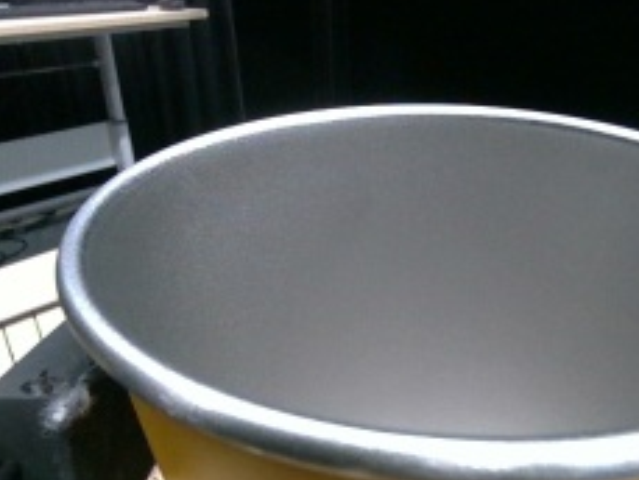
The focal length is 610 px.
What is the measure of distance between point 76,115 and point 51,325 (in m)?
1.86

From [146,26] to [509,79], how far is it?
0.96m

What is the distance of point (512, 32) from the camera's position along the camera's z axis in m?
1.31

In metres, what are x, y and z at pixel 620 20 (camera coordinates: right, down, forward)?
(0.575, -0.417, 1.121)

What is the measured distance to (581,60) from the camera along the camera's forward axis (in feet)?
3.92

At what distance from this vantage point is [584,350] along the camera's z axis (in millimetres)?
89

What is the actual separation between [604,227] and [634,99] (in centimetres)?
120.9

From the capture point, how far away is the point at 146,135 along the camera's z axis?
95.91 inches

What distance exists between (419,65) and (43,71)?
118.2cm

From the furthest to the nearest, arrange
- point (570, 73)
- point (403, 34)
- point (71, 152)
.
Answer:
point (71, 152) > point (403, 34) > point (570, 73)

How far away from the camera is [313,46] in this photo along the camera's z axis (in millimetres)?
1618

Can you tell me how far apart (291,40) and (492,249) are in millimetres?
1574

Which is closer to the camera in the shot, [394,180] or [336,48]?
[394,180]

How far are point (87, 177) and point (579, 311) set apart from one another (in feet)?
8.20

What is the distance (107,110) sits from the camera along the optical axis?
6.506ft

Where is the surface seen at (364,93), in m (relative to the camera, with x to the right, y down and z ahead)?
(0.130, -0.414, 1.727)

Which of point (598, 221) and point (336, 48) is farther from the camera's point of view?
point (336, 48)

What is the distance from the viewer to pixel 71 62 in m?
2.02

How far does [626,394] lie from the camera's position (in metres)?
0.08

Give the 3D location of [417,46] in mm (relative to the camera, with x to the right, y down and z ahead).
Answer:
(251, -492, 1538)

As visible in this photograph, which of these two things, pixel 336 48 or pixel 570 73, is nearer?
pixel 570 73

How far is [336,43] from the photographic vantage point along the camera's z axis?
1.66 m

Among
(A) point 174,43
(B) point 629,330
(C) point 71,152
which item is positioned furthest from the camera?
(A) point 174,43
